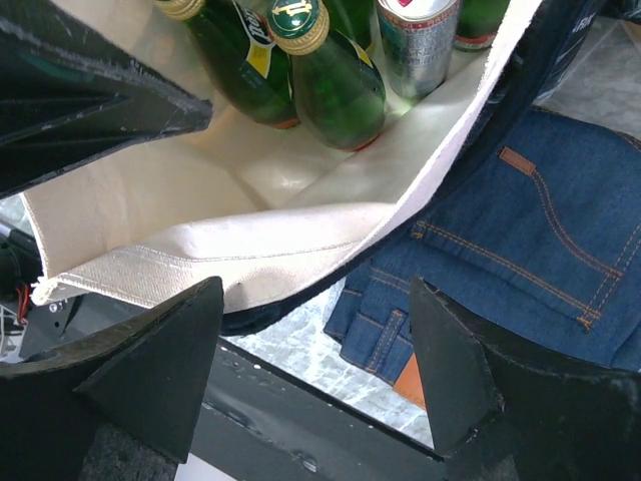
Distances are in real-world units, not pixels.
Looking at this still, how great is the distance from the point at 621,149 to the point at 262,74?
0.268 metres

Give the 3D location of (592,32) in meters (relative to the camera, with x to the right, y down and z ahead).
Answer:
(0.218, -0.169, 0.320)

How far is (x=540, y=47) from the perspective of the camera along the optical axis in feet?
0.567

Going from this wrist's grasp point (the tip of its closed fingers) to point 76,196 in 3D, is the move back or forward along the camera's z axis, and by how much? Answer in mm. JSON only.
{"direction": "forward", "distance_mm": 21}

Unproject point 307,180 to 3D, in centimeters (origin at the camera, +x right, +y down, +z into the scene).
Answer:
(-1.8, -5.4, 37.2)

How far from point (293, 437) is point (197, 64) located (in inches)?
13.42

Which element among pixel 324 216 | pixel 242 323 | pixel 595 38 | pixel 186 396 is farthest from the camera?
pixel 595 38

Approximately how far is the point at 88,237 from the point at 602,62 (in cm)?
38.8

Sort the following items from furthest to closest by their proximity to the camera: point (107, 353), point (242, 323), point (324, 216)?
point (324, 216) → point (242, 323) → point (107, 353)

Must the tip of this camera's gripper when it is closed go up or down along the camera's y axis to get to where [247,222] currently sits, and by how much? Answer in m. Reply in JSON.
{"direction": "up", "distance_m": 0.025}

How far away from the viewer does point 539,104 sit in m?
0.328

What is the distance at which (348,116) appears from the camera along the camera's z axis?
266 millimetres

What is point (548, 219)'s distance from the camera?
11.97 inches

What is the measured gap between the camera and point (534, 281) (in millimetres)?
307

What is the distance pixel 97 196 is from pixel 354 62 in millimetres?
159

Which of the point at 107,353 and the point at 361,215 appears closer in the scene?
the point at 107,353

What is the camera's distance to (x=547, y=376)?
5.6 cm

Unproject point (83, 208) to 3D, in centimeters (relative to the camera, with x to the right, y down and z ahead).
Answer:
(-10.7, -1.3, 17.2)

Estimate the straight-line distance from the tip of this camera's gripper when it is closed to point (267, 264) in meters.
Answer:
0.021

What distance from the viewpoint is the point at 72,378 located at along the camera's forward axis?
6.3 centimetres

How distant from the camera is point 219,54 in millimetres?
247

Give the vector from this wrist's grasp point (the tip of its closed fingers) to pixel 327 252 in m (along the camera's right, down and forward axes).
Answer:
(0.005, -0.013, 0.004)

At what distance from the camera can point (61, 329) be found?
0.429 metres

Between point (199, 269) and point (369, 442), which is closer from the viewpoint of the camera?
point (199, 269)

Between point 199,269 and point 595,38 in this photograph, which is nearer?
point 199,269

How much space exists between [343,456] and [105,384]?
0.350 m

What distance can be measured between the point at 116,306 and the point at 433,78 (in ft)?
1.257
